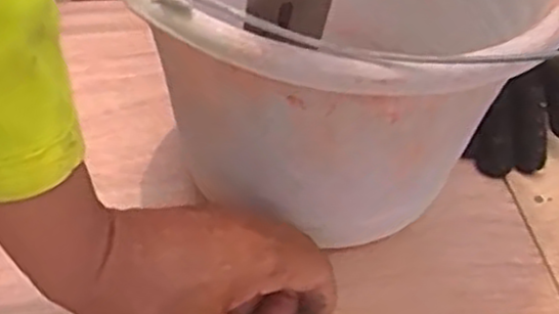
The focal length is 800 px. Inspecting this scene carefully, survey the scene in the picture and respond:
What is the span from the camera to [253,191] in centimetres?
42.3

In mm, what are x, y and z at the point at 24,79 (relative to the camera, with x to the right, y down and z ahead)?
(-94, -29, 304)

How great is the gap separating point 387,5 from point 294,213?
0.605 feet

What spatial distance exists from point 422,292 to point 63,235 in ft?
0.70

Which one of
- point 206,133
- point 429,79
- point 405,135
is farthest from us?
point 206,133

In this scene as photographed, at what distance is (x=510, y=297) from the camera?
1.509ft

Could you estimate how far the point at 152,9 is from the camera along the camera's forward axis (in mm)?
349

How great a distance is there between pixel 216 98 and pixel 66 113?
0.272 feet

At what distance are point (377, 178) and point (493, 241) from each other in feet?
0.40

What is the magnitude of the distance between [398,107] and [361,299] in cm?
14.0

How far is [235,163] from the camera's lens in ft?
1.37

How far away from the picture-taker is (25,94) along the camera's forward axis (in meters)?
0.31

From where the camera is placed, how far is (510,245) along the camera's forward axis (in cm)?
48.9

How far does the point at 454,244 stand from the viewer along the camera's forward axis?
48.6cm

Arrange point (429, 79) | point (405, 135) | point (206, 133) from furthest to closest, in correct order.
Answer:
point (206, 133), point (405, 135), point (429, 79)

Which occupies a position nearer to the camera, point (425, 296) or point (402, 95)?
point (402, 95)

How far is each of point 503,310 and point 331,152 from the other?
0.502ft

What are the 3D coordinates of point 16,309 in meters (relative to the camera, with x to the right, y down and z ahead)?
(-0.140, 0.082, 0.441)

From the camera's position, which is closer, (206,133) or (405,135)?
(405,135)

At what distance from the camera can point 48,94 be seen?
1.050ft

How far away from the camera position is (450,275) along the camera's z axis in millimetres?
471

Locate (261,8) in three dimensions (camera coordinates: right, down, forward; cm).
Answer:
(-0.7, -6.3, 34.1)
